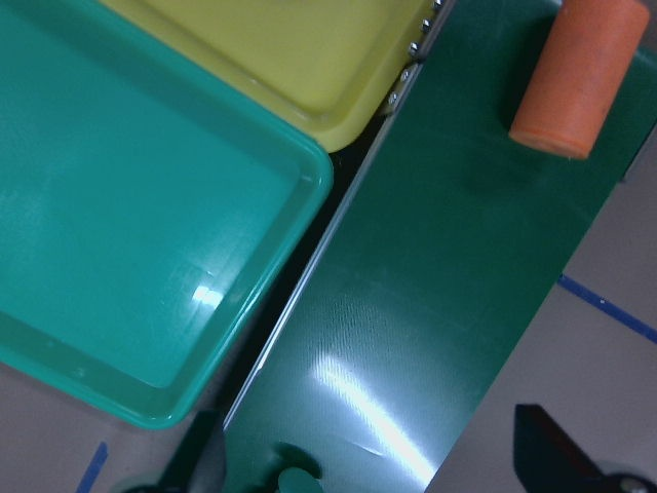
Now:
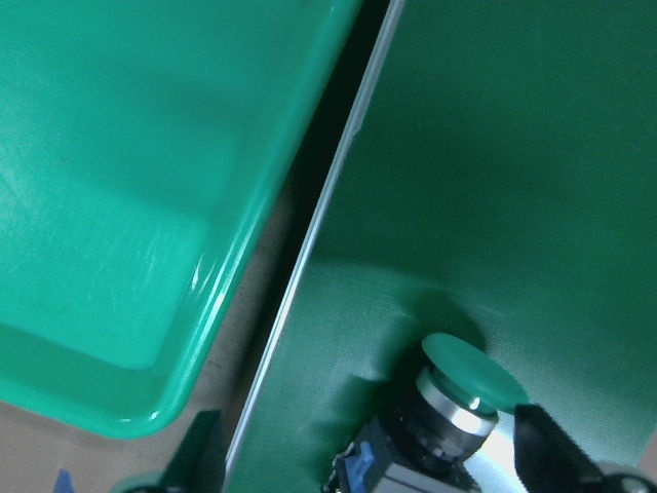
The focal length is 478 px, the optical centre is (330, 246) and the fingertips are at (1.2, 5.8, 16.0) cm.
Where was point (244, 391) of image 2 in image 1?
[223, 408]
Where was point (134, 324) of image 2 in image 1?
[162, 361]
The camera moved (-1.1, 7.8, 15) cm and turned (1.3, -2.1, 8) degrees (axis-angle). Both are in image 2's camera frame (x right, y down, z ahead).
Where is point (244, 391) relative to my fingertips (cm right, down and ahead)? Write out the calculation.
Same point in image 1: (223, 408)
Lens distortion: small
With the camera's turn undone = (223, 408) rotated by (-1.3, 2.1, -8) degrees = (265, 431)
Parallax in y = 431 − 391 = 40 px
Pixels from centre = 431 − 246 = 185 px
Depth = (focal length × move down − pixels from centre × move ahead) / parallax = (478 × 7.8 − 185 × 15) / 40 = (3728.4 − 2775) / 40 = 953.4 / 40 = 23.8 cm
Right of the camera = (x − centre x) × depth / focal length = (244 − 330) × 23.8 / 478 = -4.3 cm
Down from the camera = (y − centre y) × depth / focal length = (391 − 246) × 23.8 / 478 = 7.2 cm
Offset = (right, down, depth) − fingertips = (-4.3, 7.2, 23.8) − (1.2, 5.8, 16.0) = (-5.5, 1.4, 7.8) cm
Between the fingers? no
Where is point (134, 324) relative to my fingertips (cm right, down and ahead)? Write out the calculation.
Same point in image 1: (162, 361)
Lens distortion: small
With the camera's turn undone = (162, 361) rotated by (-1.3, 2.1, -8) degrees = (199, 392)
Parallax in y = 392 − 324 = 68 px
Pixels from centre = 392 − 246 = 146 px
Depth = (focal length × move down − pixels from centre × move ahead) / parallax = (478 × 7.8 − 146 × 15) / 68 = (3728.4 − 2190) / 68 = 1538.4 / 68 = 22.6 cm
Right of the camera = (x − centre x) × depth / focal length = (134 − 330) × 22.6 / 478 = -9.3 cm
Down from the camera = (y − centre y) × depth / focal length = (324 − 246) × 22.6 / 478 = 3.7 cm
Offset = (right, down, depth) − fingertips = (-9.3, 3.7, 22.6) − (1.2, 5.8, 16.0) = (-10.5, -2.1, 6.6) cm
Between the fingers? no
